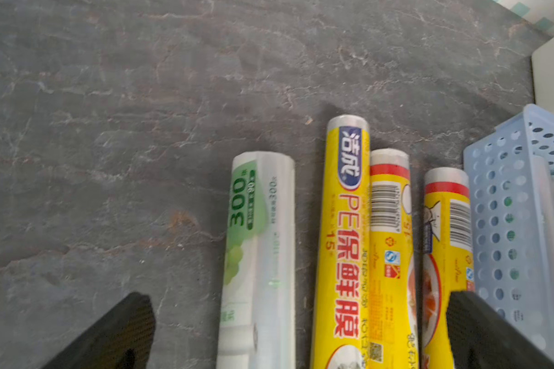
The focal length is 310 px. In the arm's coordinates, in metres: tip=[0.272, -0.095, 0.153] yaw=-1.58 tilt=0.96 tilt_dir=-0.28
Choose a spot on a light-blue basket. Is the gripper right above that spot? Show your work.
Light-blue basket: at (503, 204)
Spot straight below the gripper: (230, 303)
Offset right in the image ≈ 0.239 m
Offset up in the image ≈ 0.074 m
Image right, in the arm's axes = (cos(yaw), sin(yaw)) = (cos(-1.58), sin(-1.58)) = (-0.009, -1.000)
Image up, in the arm's axes = (-sin(yaw), cos(yaw)) = (1.000, -0.009)
Move = offset right · image right + offset up · image up = 0.239 · (-0.009, -1.000) + 0.074 · (1.000, -0.009) = (0.072, -0.240) m
Target = tip + move = (0.272, -0.095) + (0.072, -0.240) = (0.344, -0.335) m
Distance to move = √(0.072² + (-0.240)²) = 0.251 m
Lined up (within 0.02 m)? 0.251 ≥ 0.02, so no
